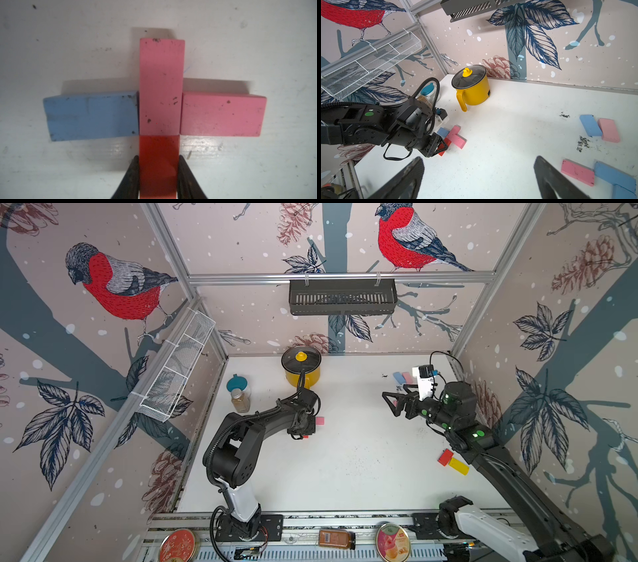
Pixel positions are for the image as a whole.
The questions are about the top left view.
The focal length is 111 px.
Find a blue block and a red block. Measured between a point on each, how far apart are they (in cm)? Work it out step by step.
Blue block: at (91, 117), depth ≈ 7.4 cm
Red block: at (158, 165), depth ≈ 7.7 cm
Offset across the image ≈ 5.5 cm
Depth offset = 7.7 - 7.4 = 0.3 cm
Total distance = √(offset across the image² + depth offset²) = √(5.5² + 0.3²) = 5.5 cm
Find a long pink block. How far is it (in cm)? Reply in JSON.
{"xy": [161, 82], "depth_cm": 7.0}
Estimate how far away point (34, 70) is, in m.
0.078
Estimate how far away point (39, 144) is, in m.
0.088
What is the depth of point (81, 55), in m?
0.078
